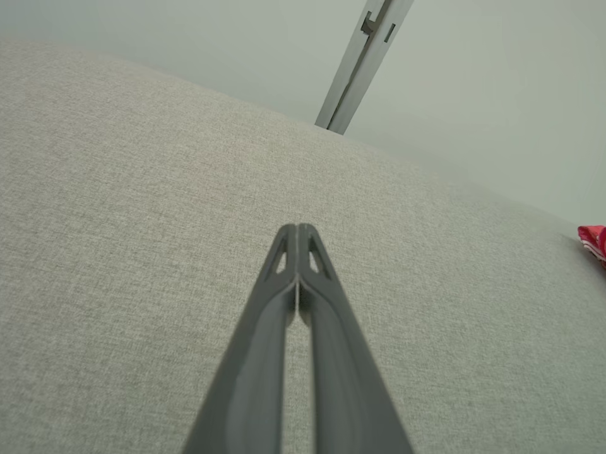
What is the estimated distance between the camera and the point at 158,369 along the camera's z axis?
143 mm

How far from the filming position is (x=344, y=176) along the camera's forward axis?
0.322m

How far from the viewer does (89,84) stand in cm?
28.0

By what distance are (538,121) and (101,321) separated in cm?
94.6

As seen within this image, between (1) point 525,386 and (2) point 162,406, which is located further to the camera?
(1) point 525,386

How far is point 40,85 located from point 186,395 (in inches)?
11.62

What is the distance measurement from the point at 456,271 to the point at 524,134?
69.4cm

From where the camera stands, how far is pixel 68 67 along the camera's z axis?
294mm

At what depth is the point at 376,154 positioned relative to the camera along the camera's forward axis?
0.413 metres

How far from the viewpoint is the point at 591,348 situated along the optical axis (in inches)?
10.93

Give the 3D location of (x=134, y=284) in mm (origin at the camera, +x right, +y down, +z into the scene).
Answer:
(-92, 31, 163)

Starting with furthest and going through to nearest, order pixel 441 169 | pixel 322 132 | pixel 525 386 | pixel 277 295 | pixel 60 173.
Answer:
1. pixel 441 169
2. pixel 322 132
3. pixel 525 386
4. pixel 60 173
5. pixel 277 295

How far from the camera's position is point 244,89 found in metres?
0.648

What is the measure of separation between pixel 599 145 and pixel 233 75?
93.9cm

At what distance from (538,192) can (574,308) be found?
2.383 ft

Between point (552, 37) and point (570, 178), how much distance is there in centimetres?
42.1

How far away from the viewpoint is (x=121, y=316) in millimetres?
151

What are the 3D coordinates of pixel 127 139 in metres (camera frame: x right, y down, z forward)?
(-0.142, -0.071, 0.238)

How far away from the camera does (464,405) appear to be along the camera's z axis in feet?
0.626

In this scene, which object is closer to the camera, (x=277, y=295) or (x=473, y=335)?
(x=277, y=295)

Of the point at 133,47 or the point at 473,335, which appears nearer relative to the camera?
the point at 473,335

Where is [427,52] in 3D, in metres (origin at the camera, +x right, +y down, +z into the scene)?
(0.257, -0.360, 0.626)

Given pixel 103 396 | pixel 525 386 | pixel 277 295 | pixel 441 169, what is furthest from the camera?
pixel 441 169
